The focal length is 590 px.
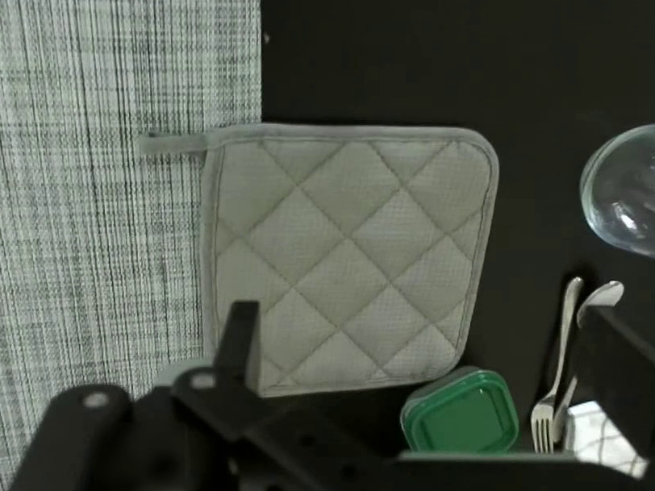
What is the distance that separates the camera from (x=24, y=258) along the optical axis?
1.195 ft

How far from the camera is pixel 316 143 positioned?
37.6cm

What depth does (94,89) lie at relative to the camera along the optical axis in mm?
339

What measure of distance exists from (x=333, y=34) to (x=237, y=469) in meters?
0.314

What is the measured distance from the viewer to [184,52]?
1.122 feet

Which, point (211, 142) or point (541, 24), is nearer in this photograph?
point (211, 142)

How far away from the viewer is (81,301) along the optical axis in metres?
0.385

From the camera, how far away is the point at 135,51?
0.336m

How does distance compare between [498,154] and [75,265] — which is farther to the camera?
[498,154]

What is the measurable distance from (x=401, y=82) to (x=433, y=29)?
3.7 cm

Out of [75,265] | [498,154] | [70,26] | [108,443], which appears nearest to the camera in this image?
[108,443]

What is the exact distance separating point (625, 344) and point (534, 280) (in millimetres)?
351

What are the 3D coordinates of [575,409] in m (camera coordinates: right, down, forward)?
(0.222, 0.147, 0.537)

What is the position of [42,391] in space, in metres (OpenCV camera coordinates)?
(-0.198, 0.101, 0.401)

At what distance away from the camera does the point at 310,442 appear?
0.089 metres

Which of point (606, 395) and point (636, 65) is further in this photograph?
point (636, 65)

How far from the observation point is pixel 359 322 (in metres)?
0.439

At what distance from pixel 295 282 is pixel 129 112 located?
0.509 ft

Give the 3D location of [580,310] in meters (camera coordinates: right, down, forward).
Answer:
(0.207, 0.054, 0.492)

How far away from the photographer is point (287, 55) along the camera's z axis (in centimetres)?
36.1

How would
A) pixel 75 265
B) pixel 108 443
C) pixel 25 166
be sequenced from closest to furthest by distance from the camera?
pixel 108 443 → pixel 25 166 → pixel 75 265

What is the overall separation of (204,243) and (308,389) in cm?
14.7

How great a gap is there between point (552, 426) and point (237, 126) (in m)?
0.393
